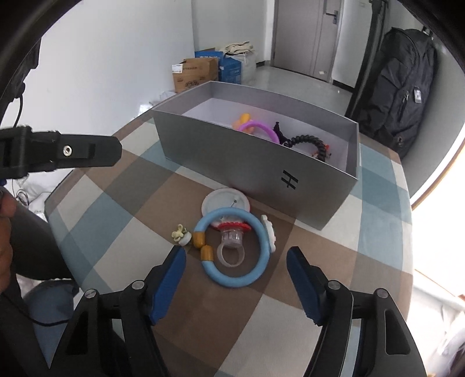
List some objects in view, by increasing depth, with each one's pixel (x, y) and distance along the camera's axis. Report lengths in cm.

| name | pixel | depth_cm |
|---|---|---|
| blue ring toy | [209, 268] | 11.4 |
| clear pacifier | [232, 233] | 12.2 |
| gray box | [195, 132] | 13.4 |
| black coiled hair tie | [321, 156] | 15.9 |
| purple ring | [273, 135] | 19.1 |
| orange toy | [244, 117] | 19.4 |
| brown cardboard box | [191, 72] | 86.7 |
| blue box | [230, 69] | 104.1 |
| white bag | [248, 60] | 112.3 |

